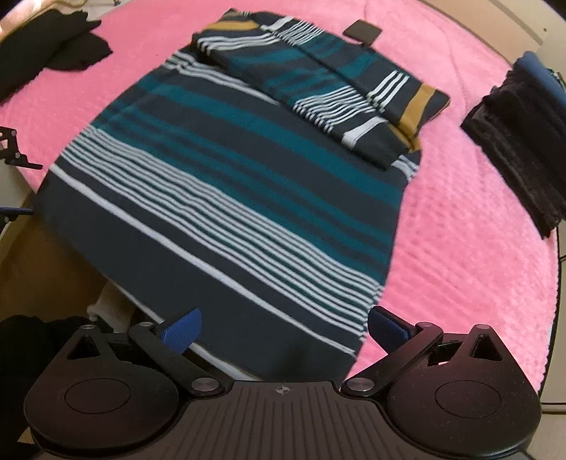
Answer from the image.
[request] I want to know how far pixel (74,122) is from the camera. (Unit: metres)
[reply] 0.292 m
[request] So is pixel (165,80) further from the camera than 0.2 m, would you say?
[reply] yes
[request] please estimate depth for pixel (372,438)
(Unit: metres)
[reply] 0.037 m
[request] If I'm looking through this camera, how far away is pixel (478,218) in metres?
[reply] 0.322 m
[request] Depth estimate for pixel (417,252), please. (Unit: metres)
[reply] 0.284 m
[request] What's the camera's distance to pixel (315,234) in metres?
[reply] 0.272 m
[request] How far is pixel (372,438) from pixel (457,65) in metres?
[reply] 0.948 m
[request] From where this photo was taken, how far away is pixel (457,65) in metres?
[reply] 0.532 m
